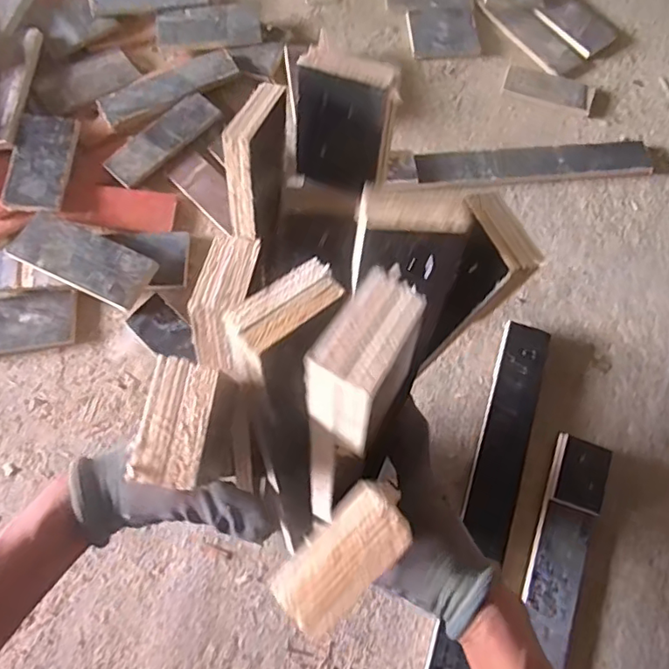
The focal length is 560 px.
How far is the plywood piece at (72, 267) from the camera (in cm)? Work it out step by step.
Opposite edges: (22, 230), (146, 290)
Real size ≈ 15.4 cm
Size in the image = √((146 − 22)² + (290 − 230)²) = 138 px
Distance from the camera = focal length × real size ÷ size in the image = 560 × 15.4 ÷ 138 = 62.5 cm
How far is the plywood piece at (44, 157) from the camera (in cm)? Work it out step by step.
Opposite edges: (53, 116), (28, 212)
Real size ≈ 11.9 cm
Size in the image = √((53 − 28)² + (212 − 116)²) = 99 px
Distance from the camera = focal length × real size ÷ size in the image = 560 × 11.9 ÷ 99 = 67.3 cm
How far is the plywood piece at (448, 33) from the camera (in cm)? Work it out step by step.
Opposite edges: (408, 33), (478, 33)
Real size ≈ 10.1 cm
Size in the image = 478 − 408 = 70 px
Distance from the camera = focal length × real size ÷ size in the image = 560 × 10.1 ÷ 70 = 80.8 cm
